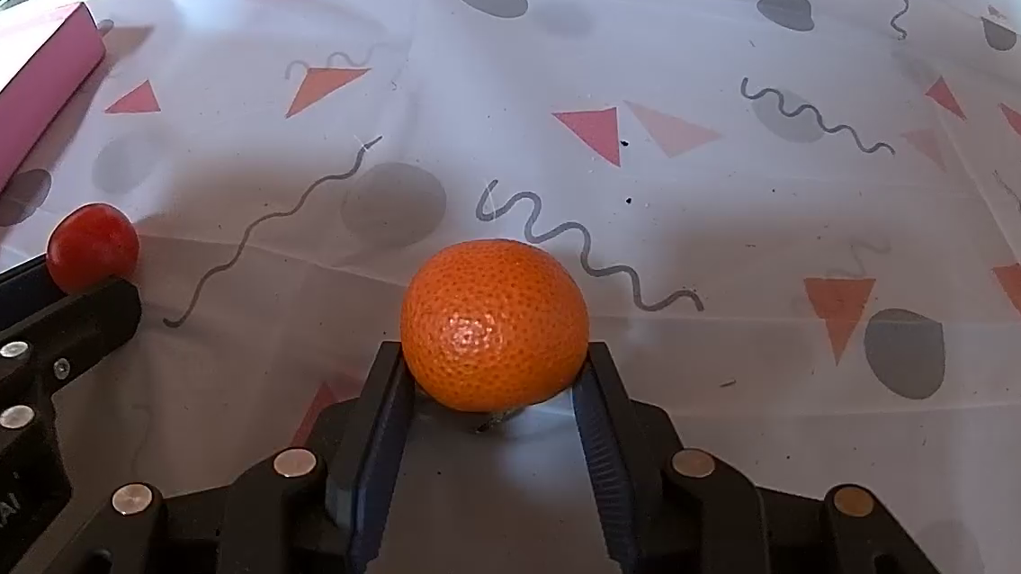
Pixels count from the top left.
[request] Find which of the red fruit at (96, 242) and the mandarin orange at (496, 319) lies farther from the camera. Answer in a sentence.
[reply] Between the red fruit at (96, 242) and the mandarin orange at (496, 319), the object deeper in the scene is the red fruit.
[request] For a 6 centimetres opening, is the mandarin orange at (496, 319) narrow enough?
[reply] Yes.
[request] Find the real distance, not the image one, between the red fruit at (96, 242) and the mandarin orange at (496, 319). Answer in a sentence.
[reply] The distance from the red fruit at (96, 242) to the mandarin orange at (496, 319) is 11.7 centimetres.
